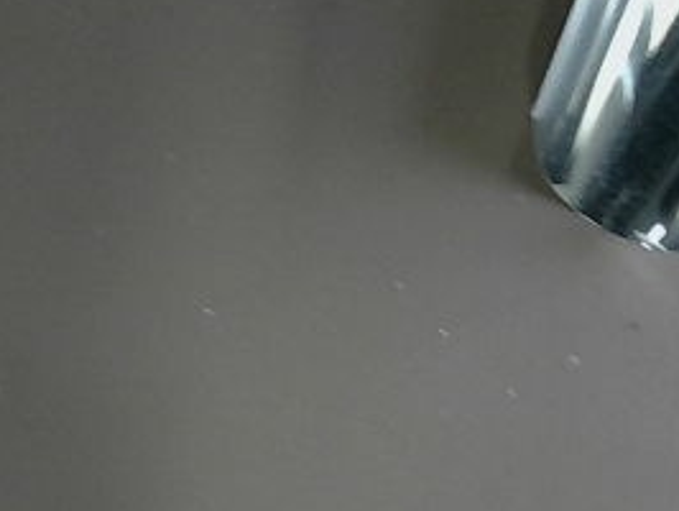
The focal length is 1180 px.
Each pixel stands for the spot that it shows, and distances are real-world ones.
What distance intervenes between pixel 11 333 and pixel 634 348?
17.6cm

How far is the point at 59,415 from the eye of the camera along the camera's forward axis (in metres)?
0.339

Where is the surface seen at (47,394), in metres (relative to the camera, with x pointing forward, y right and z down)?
(0.338, -0.080, 0.039)

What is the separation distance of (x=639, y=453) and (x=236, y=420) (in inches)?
4.69

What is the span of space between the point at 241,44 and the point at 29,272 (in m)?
0.085

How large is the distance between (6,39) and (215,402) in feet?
0.368

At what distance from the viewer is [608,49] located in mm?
311

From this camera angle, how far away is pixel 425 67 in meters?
0.334

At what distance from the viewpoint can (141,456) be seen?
340mm

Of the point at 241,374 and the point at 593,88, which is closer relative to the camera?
the point at 593,88

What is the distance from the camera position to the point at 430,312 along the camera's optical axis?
0.338 metres

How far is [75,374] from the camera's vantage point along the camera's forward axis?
338 millimetres

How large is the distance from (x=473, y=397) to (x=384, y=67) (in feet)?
0.319

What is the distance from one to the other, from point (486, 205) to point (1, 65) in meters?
0.136

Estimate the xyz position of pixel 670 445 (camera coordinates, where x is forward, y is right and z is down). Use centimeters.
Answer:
(34.3, 9.9, 5.7)

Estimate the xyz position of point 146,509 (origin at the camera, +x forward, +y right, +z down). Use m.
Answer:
(0.341, -0.054, 0.072)

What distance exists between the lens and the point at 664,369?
34.1cm

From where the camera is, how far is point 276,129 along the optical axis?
1.097 feet

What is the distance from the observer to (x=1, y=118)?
0.333 m

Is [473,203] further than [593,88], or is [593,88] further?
[473,203]
